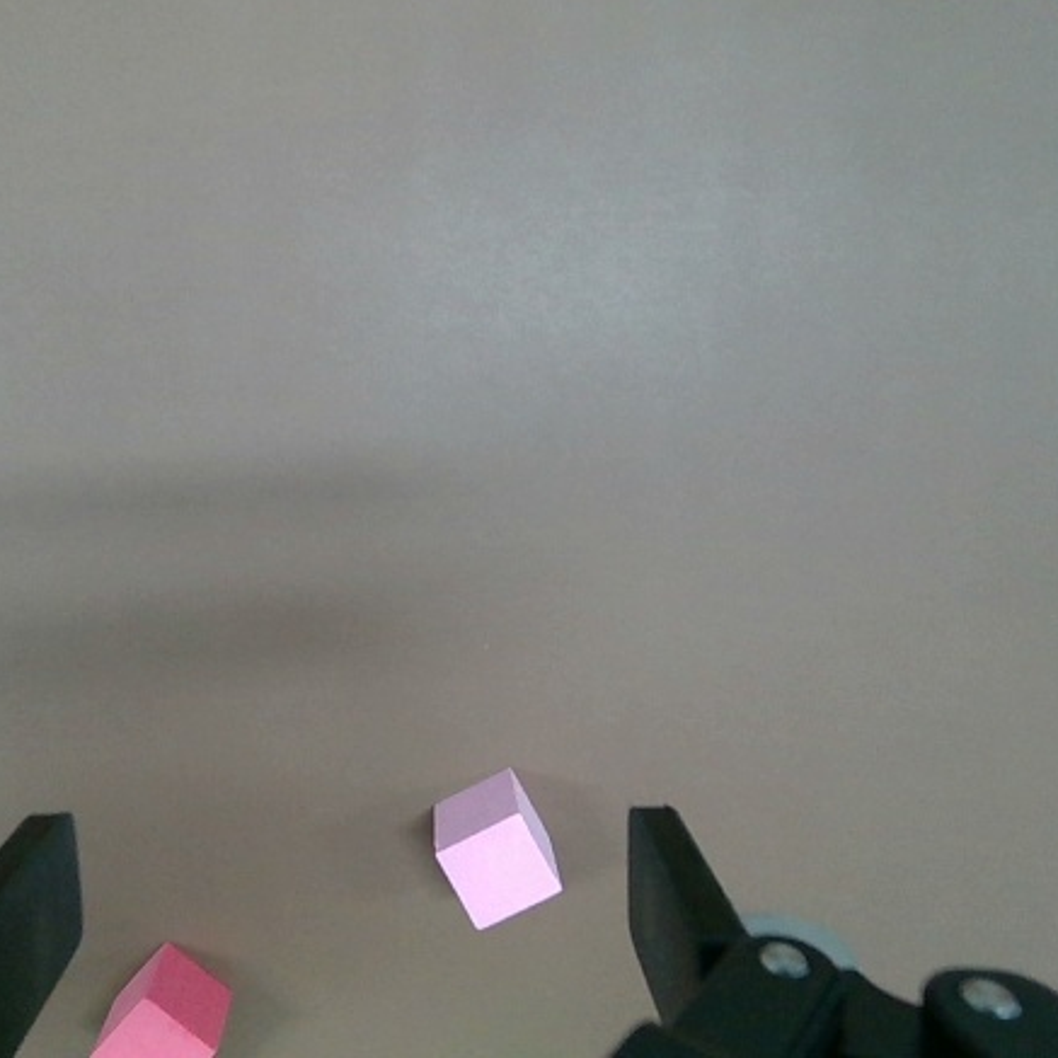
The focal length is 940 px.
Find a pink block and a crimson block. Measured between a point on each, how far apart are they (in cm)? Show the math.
Pink block: pixel (499, 848), depth ≈ 57.8 cm
Crimson block: pixel (168, 1003), depth ≈ 60.5 cm
Gap in the image plane ≈ 24.1 cm
Depth gap = 60.5 − 57.8 = 2.7 cm
Total distance = √(gap in the image plane² + depth gap²) = √(24.1² + 2.7²) = 24.3 cm
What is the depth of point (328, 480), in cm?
60.8
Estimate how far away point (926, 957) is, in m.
0.653
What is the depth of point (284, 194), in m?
0.584
